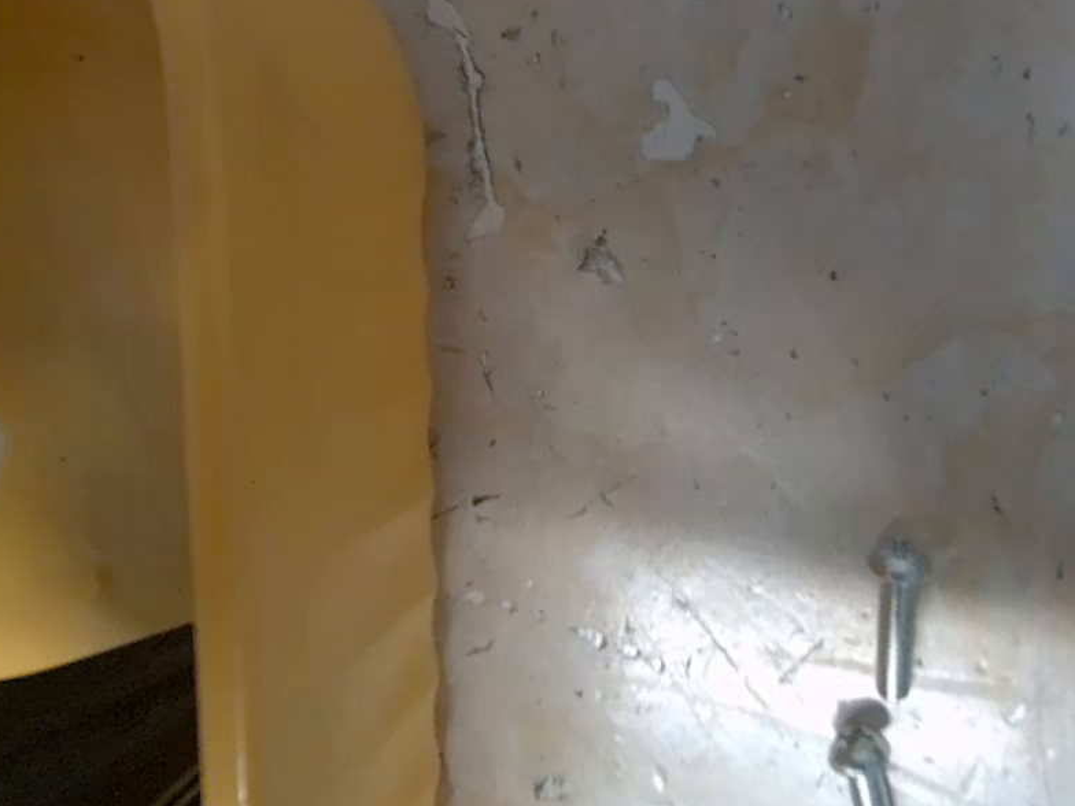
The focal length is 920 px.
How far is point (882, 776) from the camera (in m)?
0.148
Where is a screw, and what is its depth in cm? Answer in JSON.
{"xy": [900, 565], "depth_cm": 14.3}
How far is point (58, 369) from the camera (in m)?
0.174
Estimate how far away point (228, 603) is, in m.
0.090
